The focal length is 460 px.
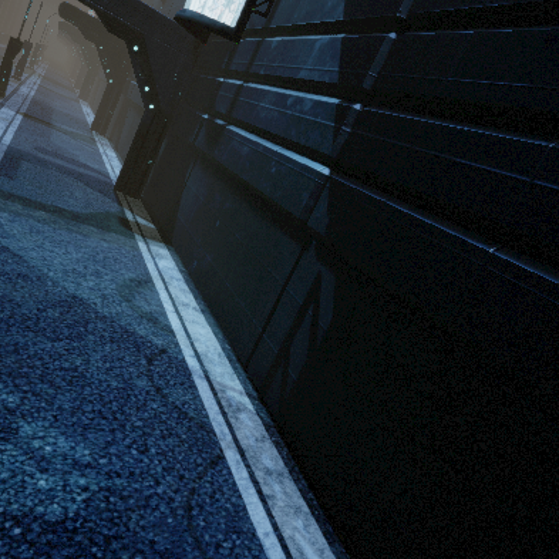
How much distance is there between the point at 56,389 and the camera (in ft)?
15.3

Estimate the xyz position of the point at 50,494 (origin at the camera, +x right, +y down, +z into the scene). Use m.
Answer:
(-1.68, 1.58, 3.58)

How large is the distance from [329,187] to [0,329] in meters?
4.04

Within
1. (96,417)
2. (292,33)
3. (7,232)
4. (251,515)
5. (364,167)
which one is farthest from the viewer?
(292,33)

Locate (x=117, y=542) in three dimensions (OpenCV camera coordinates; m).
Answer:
(-1.15, 1.88, 3.44)

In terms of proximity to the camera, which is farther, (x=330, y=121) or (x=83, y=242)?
(x=83, y=242)

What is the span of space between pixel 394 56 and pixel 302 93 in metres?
2.16

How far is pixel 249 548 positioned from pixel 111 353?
9.29ft

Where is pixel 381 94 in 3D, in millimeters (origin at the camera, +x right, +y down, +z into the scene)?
(1256, -2256, 5365)

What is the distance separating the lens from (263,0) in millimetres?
9614

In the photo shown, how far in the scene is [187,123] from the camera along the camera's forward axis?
11891mm

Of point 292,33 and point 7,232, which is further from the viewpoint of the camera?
point 292,33

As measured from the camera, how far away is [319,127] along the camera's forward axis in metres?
6.29

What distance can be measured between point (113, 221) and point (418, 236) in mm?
8281

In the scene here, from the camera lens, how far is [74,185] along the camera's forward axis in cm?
1206

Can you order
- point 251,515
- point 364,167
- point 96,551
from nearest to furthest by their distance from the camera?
point 96,551 < point 251,515 < point 364,167

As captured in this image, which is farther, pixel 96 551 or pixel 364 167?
pixel 364 167

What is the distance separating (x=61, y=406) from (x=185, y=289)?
14.3 ft

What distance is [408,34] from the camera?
515 cm

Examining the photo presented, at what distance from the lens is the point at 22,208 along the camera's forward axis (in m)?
8.83

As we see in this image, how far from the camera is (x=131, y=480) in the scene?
402 centimetres

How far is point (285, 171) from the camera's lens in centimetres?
677

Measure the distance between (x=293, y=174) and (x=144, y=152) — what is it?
8.37 m
